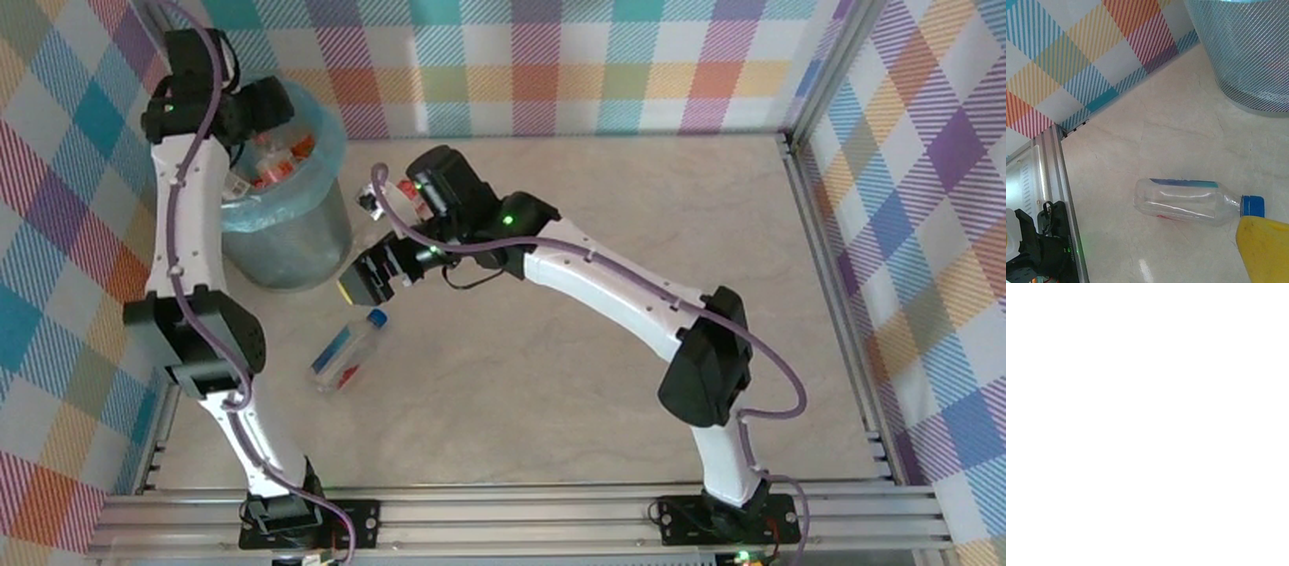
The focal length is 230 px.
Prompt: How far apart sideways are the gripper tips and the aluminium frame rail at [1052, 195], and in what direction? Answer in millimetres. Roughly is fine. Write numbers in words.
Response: one hundred forty-three millimetres left

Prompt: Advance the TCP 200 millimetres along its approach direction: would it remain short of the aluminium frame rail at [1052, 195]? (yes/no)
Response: yes

